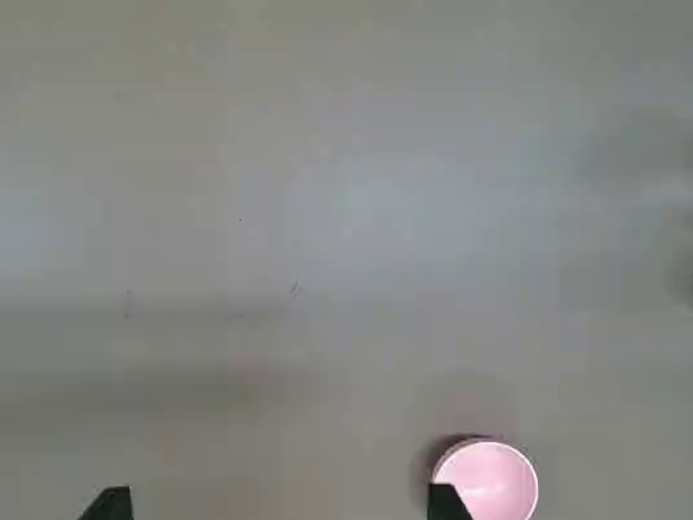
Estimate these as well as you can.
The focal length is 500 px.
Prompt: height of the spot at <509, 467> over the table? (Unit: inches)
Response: 0.8 in.

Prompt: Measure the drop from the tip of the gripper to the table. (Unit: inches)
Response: 17.2 in.

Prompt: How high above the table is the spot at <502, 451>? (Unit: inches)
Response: 0.9 in.

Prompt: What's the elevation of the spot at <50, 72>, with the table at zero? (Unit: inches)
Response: 0.0 in.

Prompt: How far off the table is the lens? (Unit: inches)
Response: 23.0 in.

